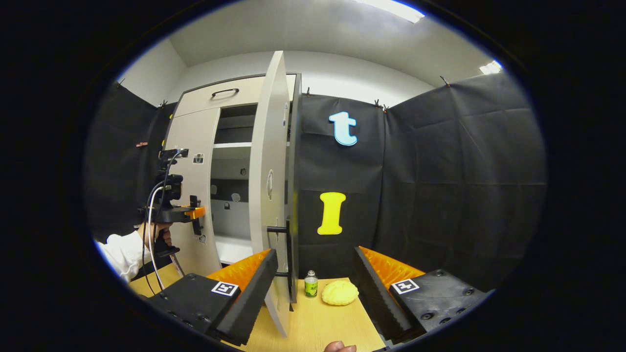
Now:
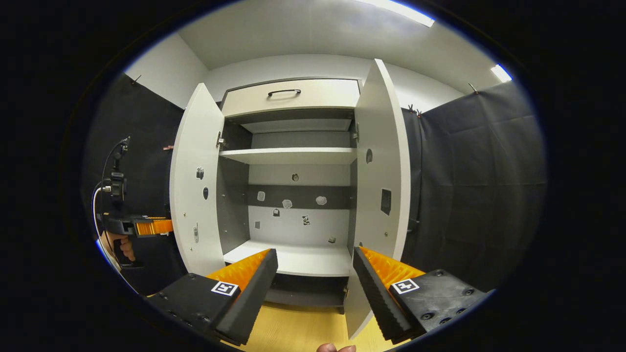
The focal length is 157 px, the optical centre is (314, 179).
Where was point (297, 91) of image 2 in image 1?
[236, 90]
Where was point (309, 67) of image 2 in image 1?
hidden
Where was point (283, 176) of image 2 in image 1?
[232, 170]
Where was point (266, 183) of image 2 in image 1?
[218, 177]
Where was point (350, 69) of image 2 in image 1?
[321, 66]
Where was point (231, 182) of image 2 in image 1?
hidden
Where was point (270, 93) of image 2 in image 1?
[213, 93]
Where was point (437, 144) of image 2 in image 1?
[401, 140]
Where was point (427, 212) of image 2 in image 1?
[387, 210]
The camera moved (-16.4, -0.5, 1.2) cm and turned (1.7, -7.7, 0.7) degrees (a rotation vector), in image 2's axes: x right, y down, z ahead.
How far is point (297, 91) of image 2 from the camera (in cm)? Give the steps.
In image 1: (236, 90)
Lens distortion: too large to triangulate
Depth ≈ 45.0 cm
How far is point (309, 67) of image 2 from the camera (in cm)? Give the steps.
In image 1: hidden, so can't triangulate
Depth ≈ 107.1 cm
